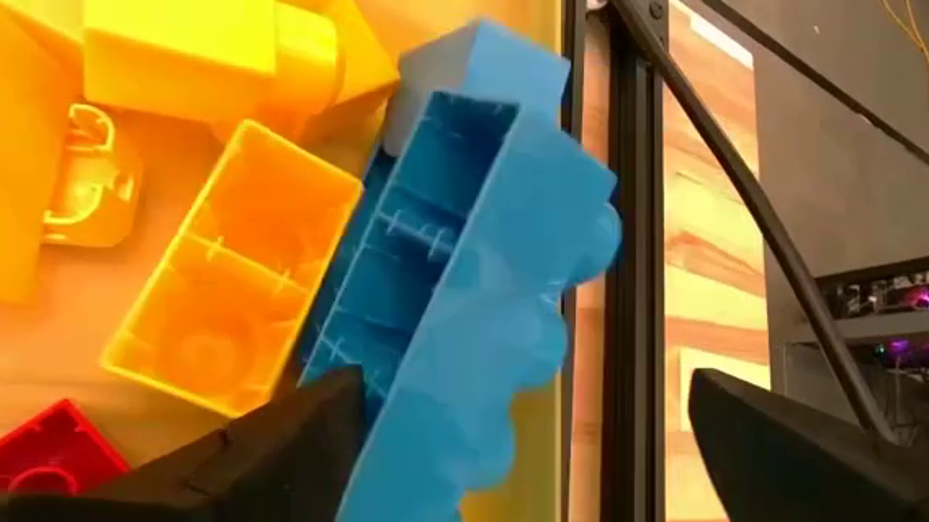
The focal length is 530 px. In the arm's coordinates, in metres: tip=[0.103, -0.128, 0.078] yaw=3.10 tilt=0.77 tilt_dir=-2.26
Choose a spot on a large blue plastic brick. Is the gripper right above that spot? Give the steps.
Large blue plastic brick: pixel (465, 311)
Going straight down, the gripper lands at: (528, 390)
Error right in the picture ≈ -0.018 m
Error up in the picture ≈ 0.014 m
Picture right, in the arm's axes = (cos(yaw), sin(yaw)) = (cos(3.10), sin(3.10)) = (-0.999, 0.042)
Picture up, in the arm's axes = (-sin(yaw), cos(yaw)) = (-0.042, -0.999)
Move = error right * picture right + error up * picture up = -0.018 * (-0.999, 0.042) + 0.014 * (-0.042, -0.999) = (0.017, -0.015) m
Goal = tip + move = (0.103, -0.128) + (0.017, -0.015) = (0.120, -0.143) m
Length of the move = sqrt(0.017^2 + (-0.015)^2) = 0.023 m
Lined up (within 0.02 m)? 0.023 >= 0.02, so no
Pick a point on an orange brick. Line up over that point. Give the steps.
Orange brick: pixel (236, 269)
Going straight down, the gripper lands at: (528, 390)
Error right in the picture ≈ -0.054 m
Error up in the picture ≈ 0.028 m
Picture right, in the arm's axes = (cos(yaw), sin(yaw)) = (cos(3.10), sin(3.10)) = (-0.999, 0.042)
Picture up, in the arm's axes = (-sin(yaw), cos(yaw)) = (-0.042, -0.999)
Move = error right * picture right + error up * picture up = -0.054 * (-0.999, 0.042) + 0.028 * (-0.042, -0.999) = (0.053, -0.030) m
Goal = tip + move = (0.103, -0.128) + (0.053, -0.030) = (0.156, -0.158) m
Length of the move = sqrt(0.053^2 + (-0.030)^2) = 0.061 m
Lined up already (within 0.02 m)? 0.061 >= 0.02, so no
